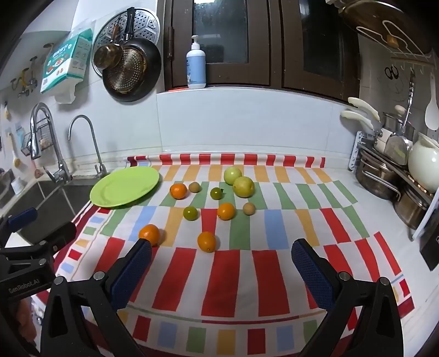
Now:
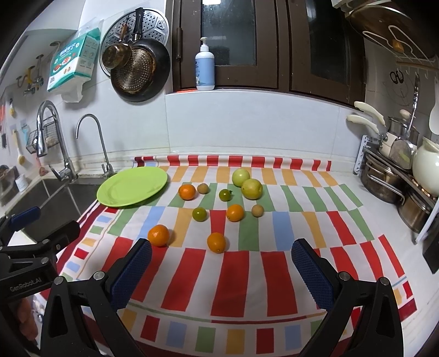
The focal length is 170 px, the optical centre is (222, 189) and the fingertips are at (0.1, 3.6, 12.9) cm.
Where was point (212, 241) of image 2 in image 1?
[202, 240]
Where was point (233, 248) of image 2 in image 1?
[224, 247]
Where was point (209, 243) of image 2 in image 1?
[199, 243]
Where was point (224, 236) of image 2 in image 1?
[214, 235]
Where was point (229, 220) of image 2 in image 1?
[220, 219]
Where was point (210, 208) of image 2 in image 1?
[201, 206]
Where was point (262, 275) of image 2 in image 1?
[254, 274]
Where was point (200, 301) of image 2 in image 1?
[191, 301]
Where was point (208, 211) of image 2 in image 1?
[199, 209]
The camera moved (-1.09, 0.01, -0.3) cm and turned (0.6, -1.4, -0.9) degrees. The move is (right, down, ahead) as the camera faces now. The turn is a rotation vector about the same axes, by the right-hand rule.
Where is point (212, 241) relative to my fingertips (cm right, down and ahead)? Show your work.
In image 1: (202, 240)
Lens distortion: small
Without the rotation = (202, 240) rotated by (-0.6, 1.4, 0.9) degrees = (205, 242)
Shift in x = 205 − 212 = -7 px, too small to triangulate
Depth ≈ 26.7 cm
Right of the camera ≈ -1.5 cm
Down from the camera ≈ 8.6 cm
From the fingertips = (right, down, depth) − fingertips = (-1.5, 8.6, 26.7) − (0.1, 3.6, 12.9) = (-1.6, 5.0, 13.8) cm
Would closing now pinch that exact spot? no
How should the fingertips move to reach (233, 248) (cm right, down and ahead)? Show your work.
In image 1: (224, 247)
Lens distortion: small
Without the rotation = (224, 247) rotated by (-0.6, 1.4, 0.9) degrees = (227, 249)
Shift in x = 227 − 233 = -6 px, too small to triangulate
Depth ≈ 28.0 cm
Right of the camera ≈ 2.0 cm
Down from the camera ≈ 10.3 cm
From the fingertips = (right, down, depth) − fingertips = (2.0, 10.3, 28.0) − (0.1, 3.6, 12.9) = (1.9, 6.7, 15.1) cm
Would closing now pinch that exact spot? no
